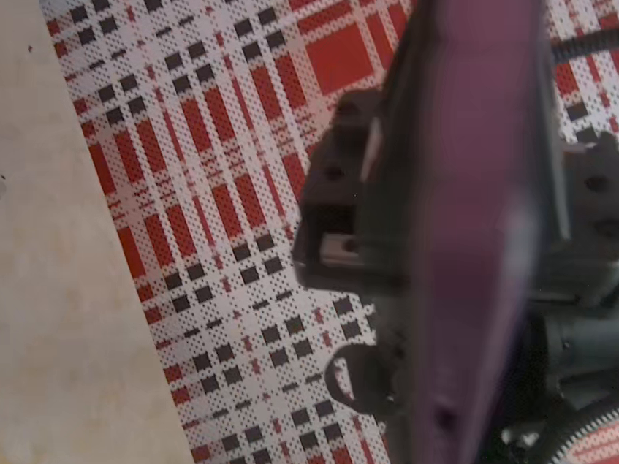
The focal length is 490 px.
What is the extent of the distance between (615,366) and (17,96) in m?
0.526

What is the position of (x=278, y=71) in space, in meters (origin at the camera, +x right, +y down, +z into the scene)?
(-0.043, -0.190, 0.665)

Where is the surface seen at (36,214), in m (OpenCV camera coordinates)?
(-0.248, -0.013, 0.437)

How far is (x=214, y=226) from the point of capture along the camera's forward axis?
0.656 metres

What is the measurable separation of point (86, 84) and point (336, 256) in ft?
2.086

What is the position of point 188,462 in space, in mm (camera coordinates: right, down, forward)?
(-142, 254, 548)

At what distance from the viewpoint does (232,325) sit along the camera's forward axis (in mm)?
645

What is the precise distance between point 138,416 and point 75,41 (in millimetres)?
487

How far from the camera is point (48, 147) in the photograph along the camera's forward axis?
507mm

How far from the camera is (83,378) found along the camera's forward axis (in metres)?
0.408

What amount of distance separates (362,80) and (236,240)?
25.0cm

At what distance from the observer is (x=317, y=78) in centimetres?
66.1

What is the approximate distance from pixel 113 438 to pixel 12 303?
14.6 cm

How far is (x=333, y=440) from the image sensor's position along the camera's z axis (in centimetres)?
62.7

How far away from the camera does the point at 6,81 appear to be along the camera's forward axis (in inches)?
18.58

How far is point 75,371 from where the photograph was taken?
400 millimetres

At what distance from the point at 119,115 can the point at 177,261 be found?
0.202m

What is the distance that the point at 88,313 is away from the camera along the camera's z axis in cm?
45.9

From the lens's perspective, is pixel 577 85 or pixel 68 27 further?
pixel 68 27
